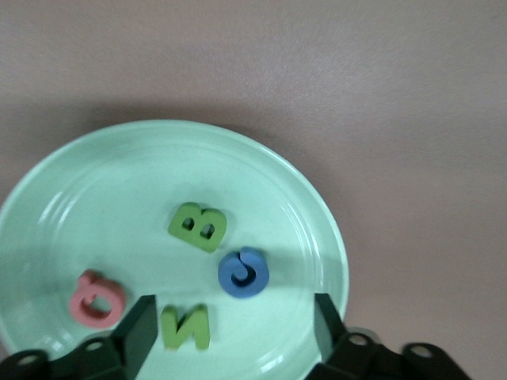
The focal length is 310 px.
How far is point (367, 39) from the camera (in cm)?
16.5
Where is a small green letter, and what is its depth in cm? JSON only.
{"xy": [200, 227], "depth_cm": 17.7}
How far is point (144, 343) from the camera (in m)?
0.133
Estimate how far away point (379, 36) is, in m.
0.165
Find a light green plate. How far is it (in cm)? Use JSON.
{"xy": [96, 206], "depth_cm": 17.5}
